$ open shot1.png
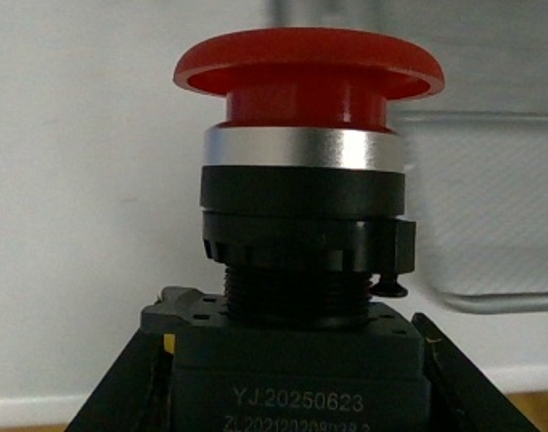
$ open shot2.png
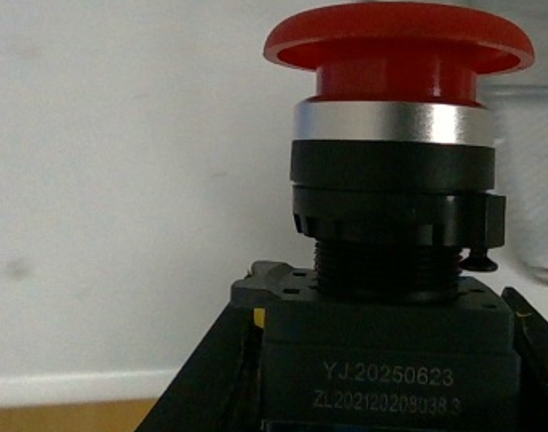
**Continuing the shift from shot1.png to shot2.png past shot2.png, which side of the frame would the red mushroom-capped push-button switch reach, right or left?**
right

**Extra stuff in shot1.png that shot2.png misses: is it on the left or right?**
right

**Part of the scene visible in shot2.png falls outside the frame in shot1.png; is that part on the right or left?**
left

